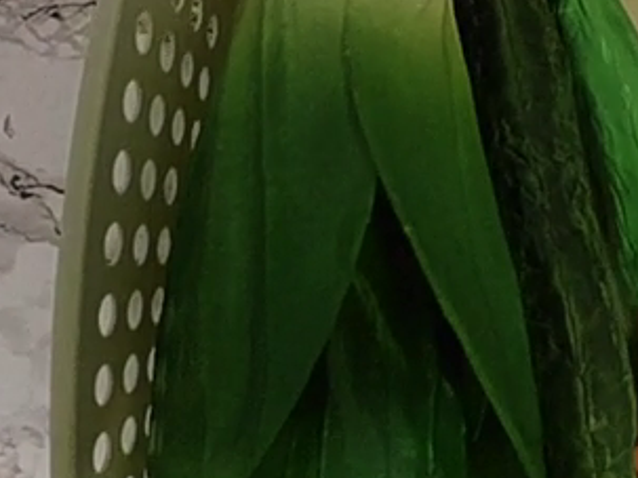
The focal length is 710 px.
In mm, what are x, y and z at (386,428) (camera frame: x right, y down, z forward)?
(13, 39, 143)

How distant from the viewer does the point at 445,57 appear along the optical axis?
0.15 m

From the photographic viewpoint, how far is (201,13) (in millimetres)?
180

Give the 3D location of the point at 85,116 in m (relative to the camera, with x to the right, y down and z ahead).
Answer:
(-0.046, -0.023, 0.133)

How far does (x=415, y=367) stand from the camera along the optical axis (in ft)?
0.47

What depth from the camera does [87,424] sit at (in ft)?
0.45

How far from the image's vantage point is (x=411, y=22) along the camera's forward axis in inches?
5.96

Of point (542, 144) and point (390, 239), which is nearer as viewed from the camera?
point (390, 239)

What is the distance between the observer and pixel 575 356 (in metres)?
0.15

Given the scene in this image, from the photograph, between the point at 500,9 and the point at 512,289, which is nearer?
the point at 512,289

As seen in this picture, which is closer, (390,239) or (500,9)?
(390,239)

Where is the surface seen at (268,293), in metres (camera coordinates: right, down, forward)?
(-0.010, 0.010, 0.134)

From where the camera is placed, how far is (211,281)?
0.14 m

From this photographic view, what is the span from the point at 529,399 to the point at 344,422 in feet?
0.12

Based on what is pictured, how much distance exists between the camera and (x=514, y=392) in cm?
12.9

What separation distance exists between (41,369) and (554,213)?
6.55 inches

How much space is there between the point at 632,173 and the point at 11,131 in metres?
0.19

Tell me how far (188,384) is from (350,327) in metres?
0.04

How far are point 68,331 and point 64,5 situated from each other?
13.5 cm

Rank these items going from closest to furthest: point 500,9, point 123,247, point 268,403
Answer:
point 268,403 → point 123,247 → point 500,9

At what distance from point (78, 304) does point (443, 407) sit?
7.7 cm

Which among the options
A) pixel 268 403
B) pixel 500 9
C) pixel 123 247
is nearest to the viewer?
pixel 268 403

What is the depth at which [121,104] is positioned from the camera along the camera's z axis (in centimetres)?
14.0
